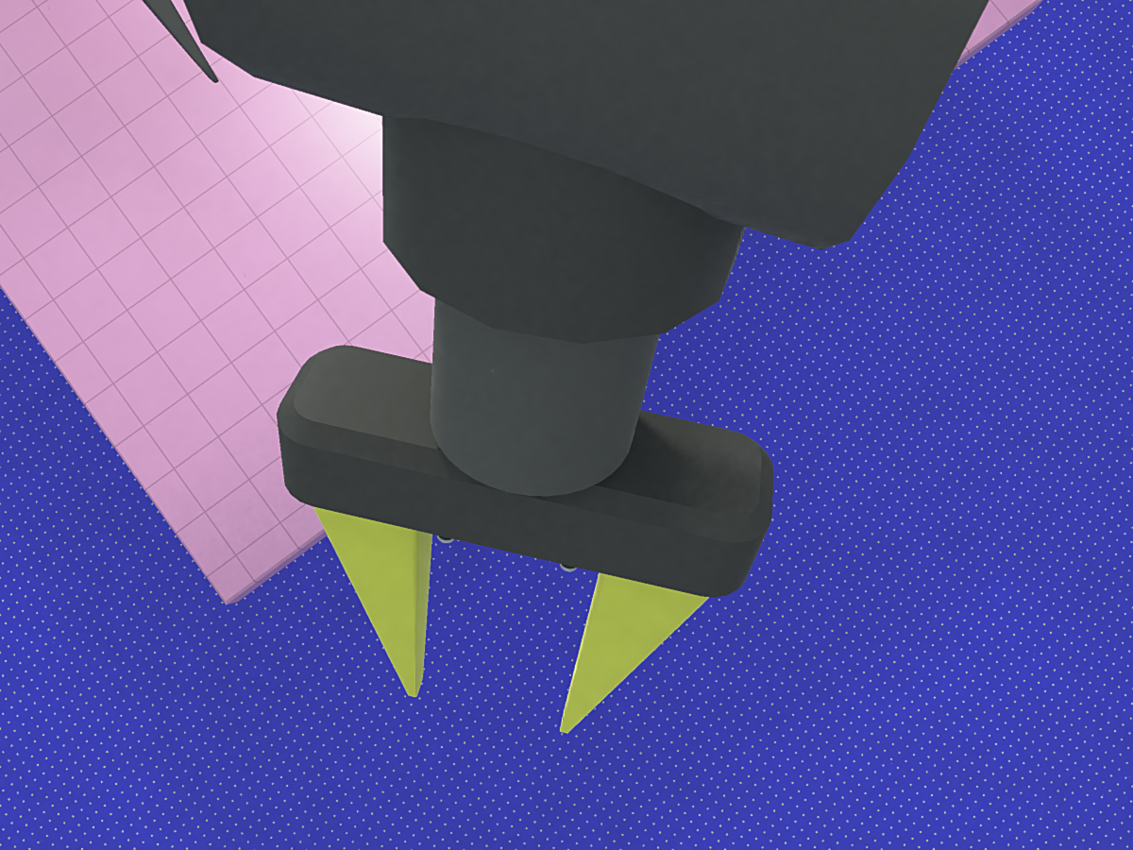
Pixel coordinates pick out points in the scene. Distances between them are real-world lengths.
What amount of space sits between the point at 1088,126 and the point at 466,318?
1.519 metres

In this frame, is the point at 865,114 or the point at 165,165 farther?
the point at 165,165

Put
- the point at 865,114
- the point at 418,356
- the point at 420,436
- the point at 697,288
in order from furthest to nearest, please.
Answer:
1. the point at 418,356
2. the point at 420,436
3. the point at 697,288
4. the point at 865,114

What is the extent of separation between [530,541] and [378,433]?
4.8 centimetres

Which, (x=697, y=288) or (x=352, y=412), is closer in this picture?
(x=697, y=288)

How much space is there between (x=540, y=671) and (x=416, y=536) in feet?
3.673

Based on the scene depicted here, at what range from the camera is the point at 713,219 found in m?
0.170

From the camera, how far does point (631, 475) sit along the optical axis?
240 mm

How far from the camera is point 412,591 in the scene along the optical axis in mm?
293

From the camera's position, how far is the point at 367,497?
9.76 inches

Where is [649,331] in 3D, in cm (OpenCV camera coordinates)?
(1.6, -1.8, 18.2)

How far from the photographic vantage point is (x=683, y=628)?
1354 mm

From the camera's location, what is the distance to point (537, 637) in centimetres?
135.2

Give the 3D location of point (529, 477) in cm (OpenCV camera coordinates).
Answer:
(-0.9, 1.2, 22.2)

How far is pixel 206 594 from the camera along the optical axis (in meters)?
1.355

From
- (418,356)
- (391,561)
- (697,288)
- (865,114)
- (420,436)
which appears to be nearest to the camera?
(865,114)

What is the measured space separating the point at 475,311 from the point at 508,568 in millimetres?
1205

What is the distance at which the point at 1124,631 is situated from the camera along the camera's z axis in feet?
4.448

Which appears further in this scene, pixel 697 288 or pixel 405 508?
pixel 405 508

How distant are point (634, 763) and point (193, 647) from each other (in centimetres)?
63.6

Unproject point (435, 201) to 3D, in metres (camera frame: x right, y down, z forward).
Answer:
(-0.023, -0.039, 0.167)

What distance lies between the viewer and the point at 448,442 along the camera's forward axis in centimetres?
22.8

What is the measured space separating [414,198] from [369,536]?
0.129m
